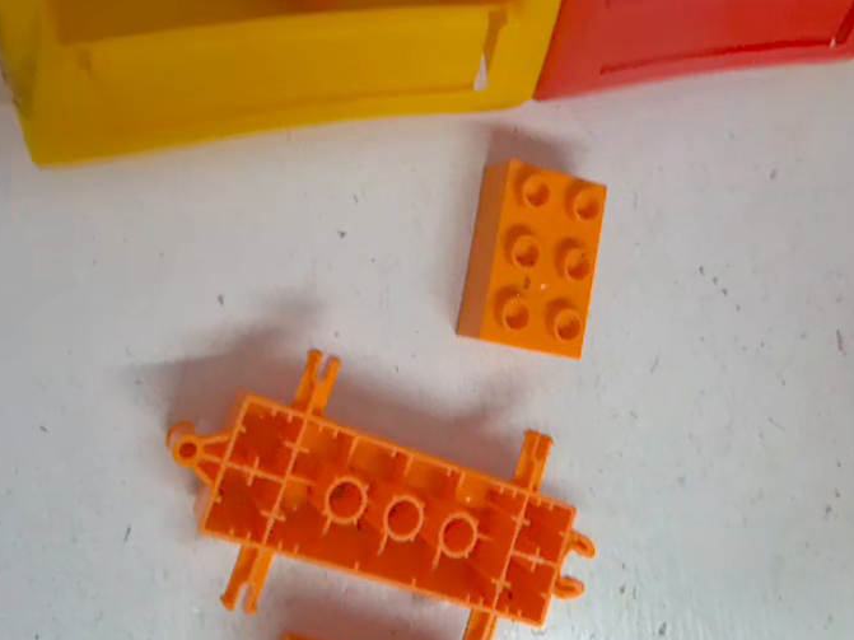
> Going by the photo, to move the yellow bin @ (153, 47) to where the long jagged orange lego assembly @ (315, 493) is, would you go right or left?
Right.
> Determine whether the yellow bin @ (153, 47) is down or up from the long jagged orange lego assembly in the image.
Up.
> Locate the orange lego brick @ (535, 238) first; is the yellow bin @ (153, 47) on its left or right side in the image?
Left.
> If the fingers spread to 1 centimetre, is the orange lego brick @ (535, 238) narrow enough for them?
No.
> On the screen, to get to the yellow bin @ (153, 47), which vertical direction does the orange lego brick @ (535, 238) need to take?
Up.
